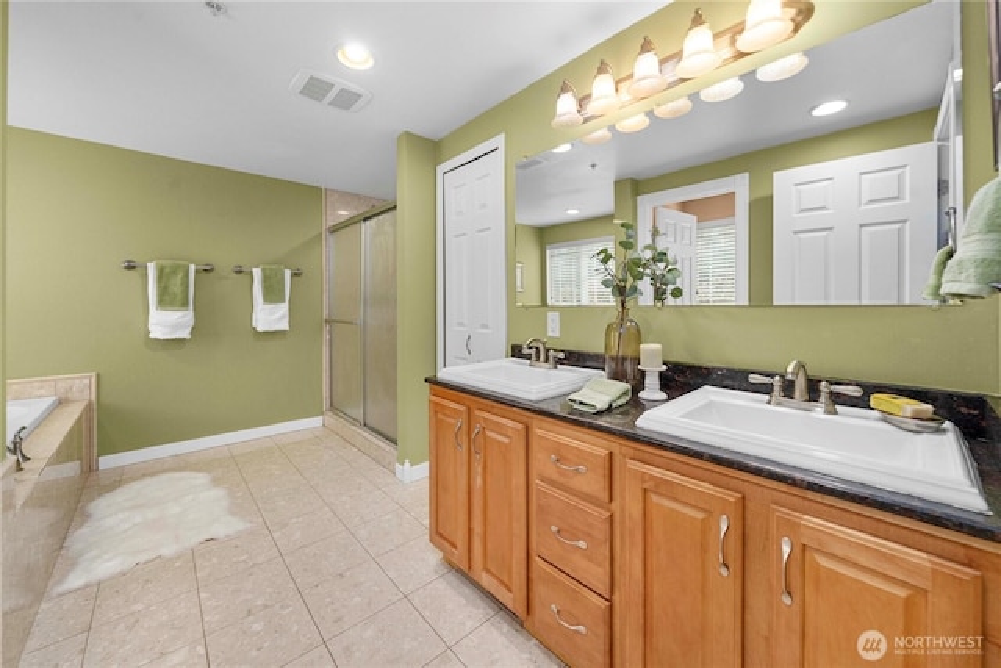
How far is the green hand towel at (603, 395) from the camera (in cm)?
123.5
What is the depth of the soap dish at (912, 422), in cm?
93.2
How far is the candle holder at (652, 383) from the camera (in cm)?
137.3
